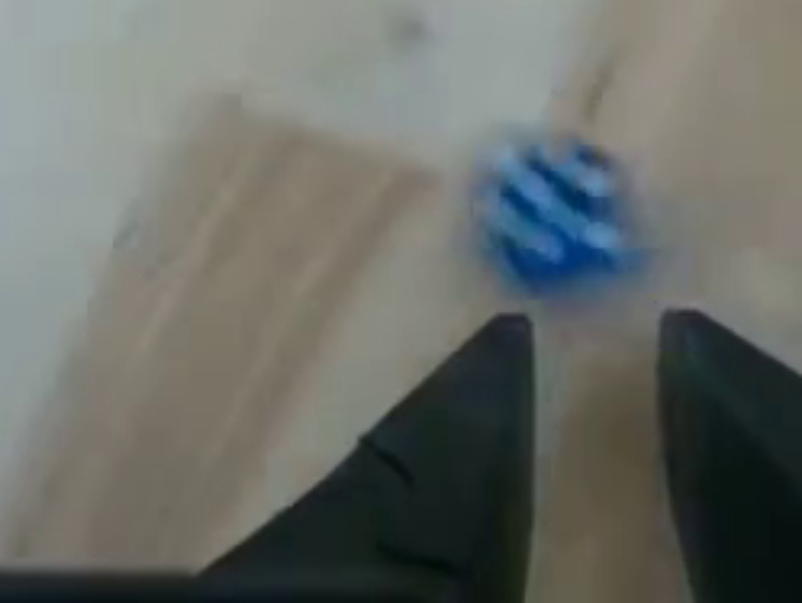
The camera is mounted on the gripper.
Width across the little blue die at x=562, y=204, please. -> 0.7 in
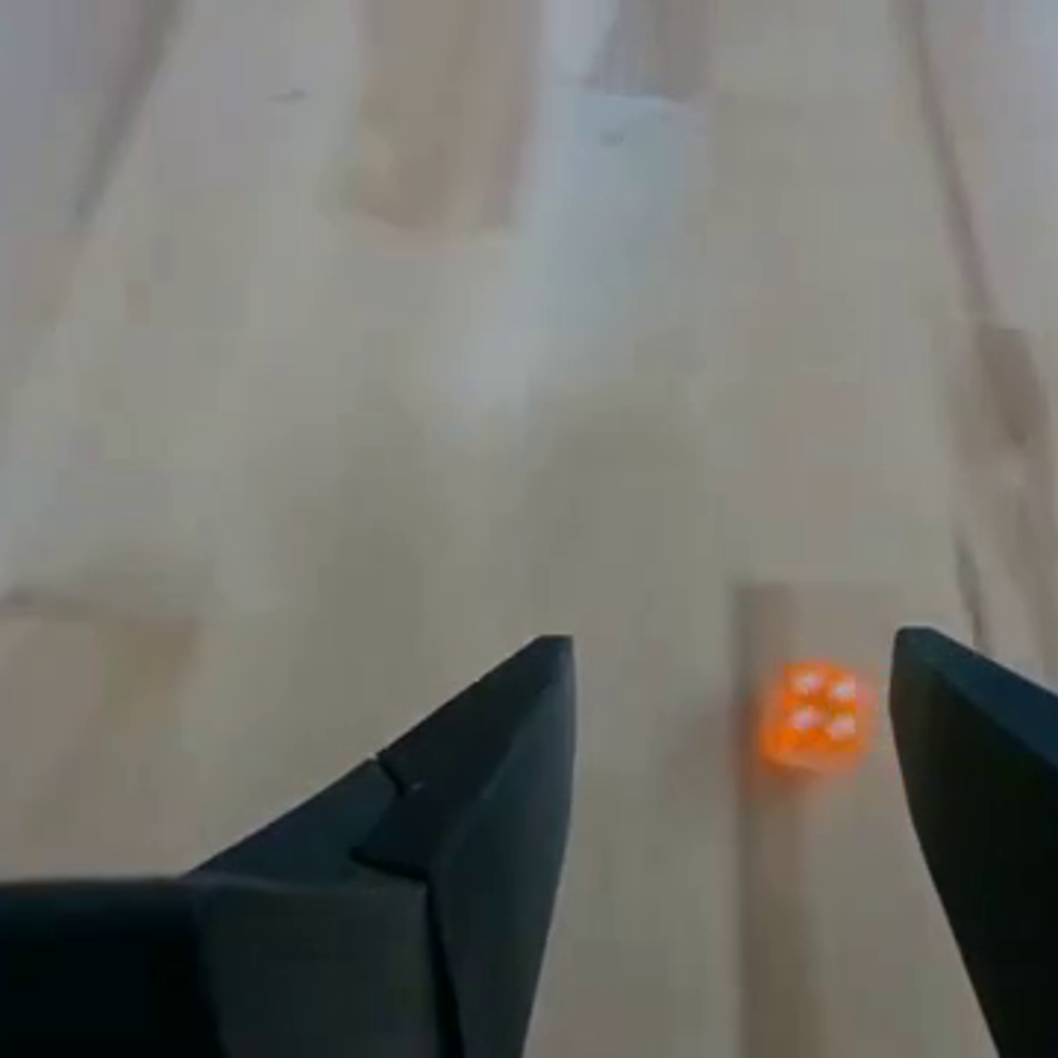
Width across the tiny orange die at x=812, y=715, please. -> 0.7 in
